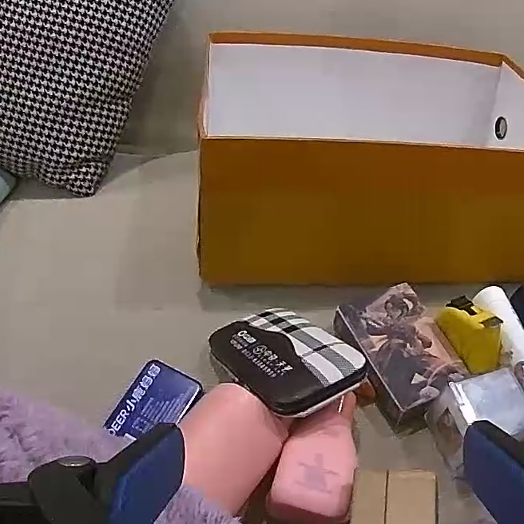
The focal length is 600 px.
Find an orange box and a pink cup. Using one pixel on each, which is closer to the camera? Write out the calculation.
Orange box: at (349, 159), depth ≈ 35.5 cm
Pink cup: at (233, 440), depth ≈ 31.8 cm
Compare the depths: 31.8 < 35.5
Closer: pink cup
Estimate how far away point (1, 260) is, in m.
0.431
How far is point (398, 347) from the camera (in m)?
0.388
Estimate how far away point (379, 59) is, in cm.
50.3
